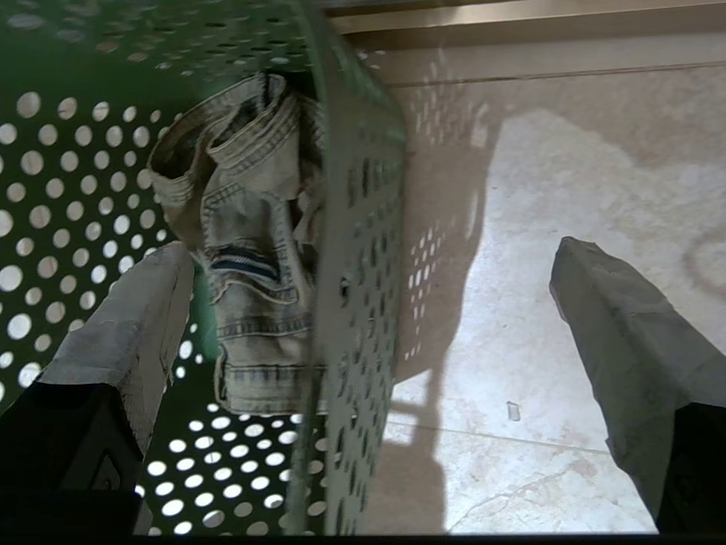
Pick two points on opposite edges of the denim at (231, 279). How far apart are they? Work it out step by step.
Real size ≈ 28.3 cm
Endpoints: (228, 409), (238, 83)
Apparent size = sqrt((238 - 228)^2 + (409 - 83)^2) = 326 px
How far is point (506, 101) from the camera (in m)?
0.393
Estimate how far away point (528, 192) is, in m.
0.408
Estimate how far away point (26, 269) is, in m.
0.357
